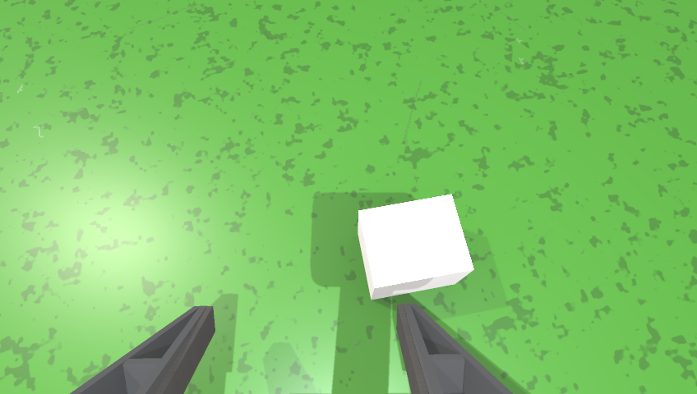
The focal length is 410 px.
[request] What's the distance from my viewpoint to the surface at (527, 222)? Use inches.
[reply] 5.9in.
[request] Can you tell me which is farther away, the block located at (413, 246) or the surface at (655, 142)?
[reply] The surface at (655, 142).
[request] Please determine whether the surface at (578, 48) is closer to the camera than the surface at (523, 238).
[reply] No.
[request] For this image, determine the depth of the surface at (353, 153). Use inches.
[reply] 6.4in.
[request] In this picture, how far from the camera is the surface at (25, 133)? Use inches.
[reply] 6.6in.
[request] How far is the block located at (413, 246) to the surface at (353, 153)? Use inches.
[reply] 2.1in.
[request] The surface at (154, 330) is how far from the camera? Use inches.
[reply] 5.5in.
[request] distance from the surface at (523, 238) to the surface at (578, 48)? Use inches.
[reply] 3.6in.
